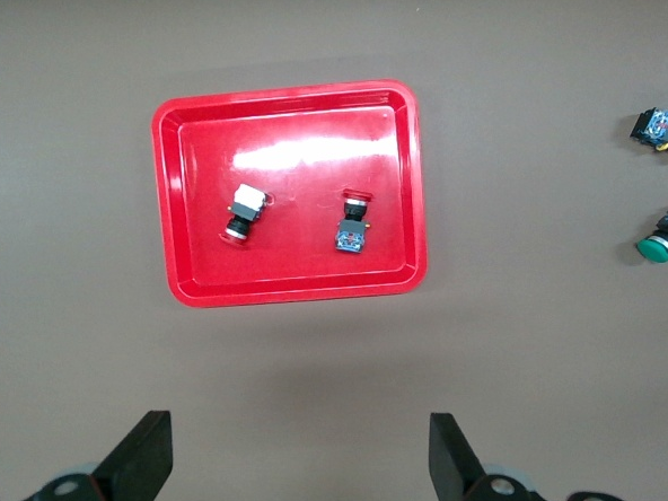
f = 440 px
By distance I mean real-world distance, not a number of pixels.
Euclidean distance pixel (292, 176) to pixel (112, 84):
26 cm.
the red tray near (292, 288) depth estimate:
56 cm.
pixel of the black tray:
Can't see any black tray.
